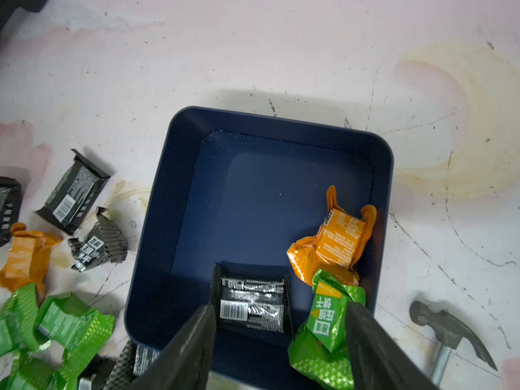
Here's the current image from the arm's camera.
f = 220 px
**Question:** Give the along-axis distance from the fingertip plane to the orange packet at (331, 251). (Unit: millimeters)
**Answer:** Roughly 89 millimeters ahead of the tips.

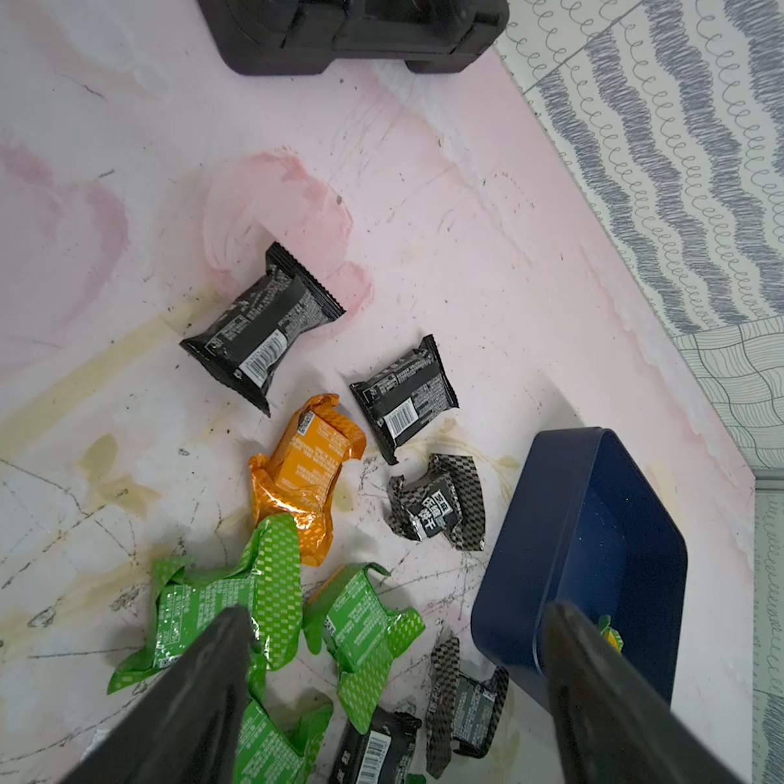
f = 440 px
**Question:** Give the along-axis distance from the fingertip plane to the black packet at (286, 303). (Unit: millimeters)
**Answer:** Roughly 161 millimeters ahead of the tips.

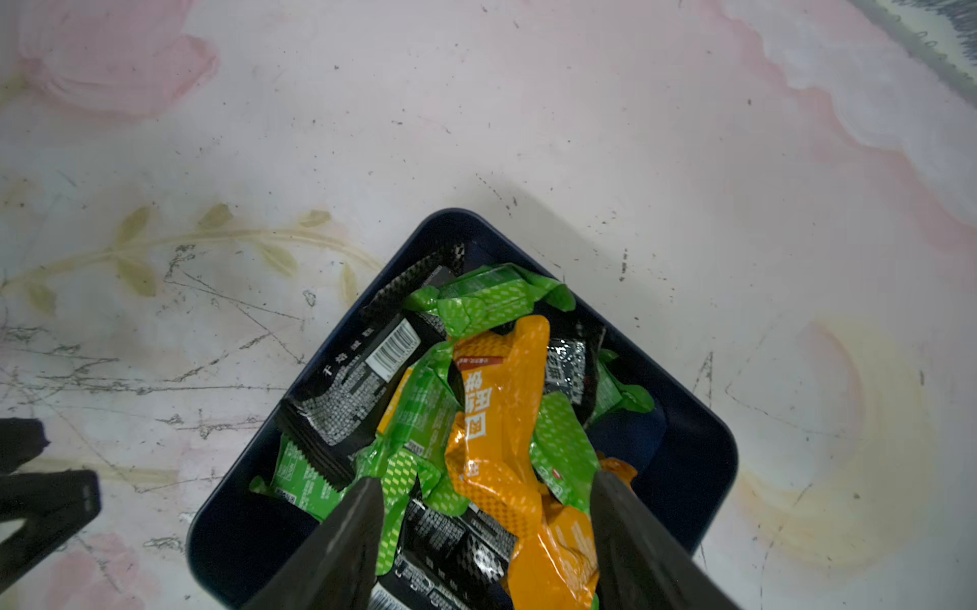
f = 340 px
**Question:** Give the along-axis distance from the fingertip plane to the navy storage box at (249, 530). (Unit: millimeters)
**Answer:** Roughly 40 millimeters ahead of the tips.

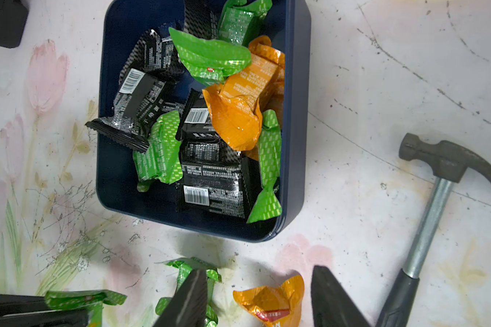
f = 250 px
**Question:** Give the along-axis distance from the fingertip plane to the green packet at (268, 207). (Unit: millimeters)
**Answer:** Roughly 59 millimeters ahead of the tips.

